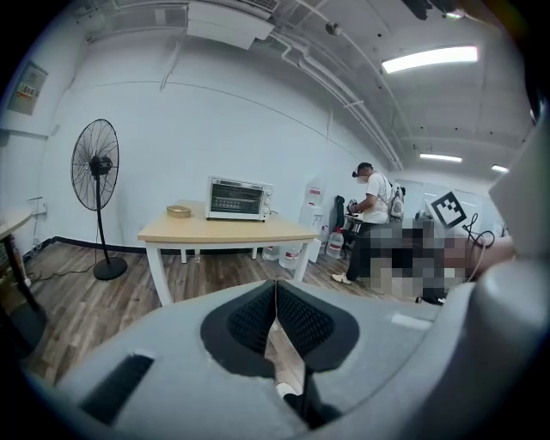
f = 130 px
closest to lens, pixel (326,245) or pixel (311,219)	pixel (311,219)
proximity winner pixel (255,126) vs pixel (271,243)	pixel (271,243)
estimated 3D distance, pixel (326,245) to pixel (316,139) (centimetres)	197
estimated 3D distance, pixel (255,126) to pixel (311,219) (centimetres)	158
